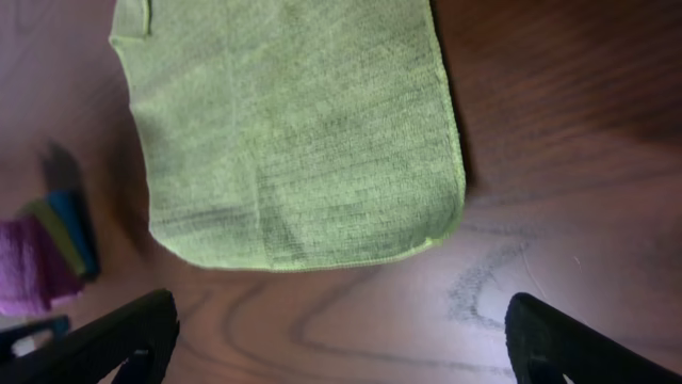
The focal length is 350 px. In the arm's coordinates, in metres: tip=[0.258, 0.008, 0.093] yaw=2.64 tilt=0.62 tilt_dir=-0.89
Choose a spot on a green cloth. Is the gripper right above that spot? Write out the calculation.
Green cloth: at (292, 105)
Where the gripper would land: (445, 227)
Error right in the image ≈ -0.110 m
Error up in the image ≈ 0.062 m
Image right, in the arm's axes = (cos(yaw), sin(yaw)) = (cos(2.64), sin(2.64)) = (-0.877, 0.481)
Image up, in the arm's axes = (-sin(yaw), cos(yaw)) = (-0.481, -0.877)
Move = error right × image right + error up × image up = -0.110 × (-0.877, 0.481) + 0.062 × (-0.481, -0.877) = (0.067, -0.107) m
Goal = tip + move = (0.258, 0.008) + (0.067, -0.107) = (0.325, -0.099) m
Distance to move = √(0.067² + (-0.107)²) = 0.126 m
Lined up (within 0.02 m)? 0.126 ≥ 0.02, so no
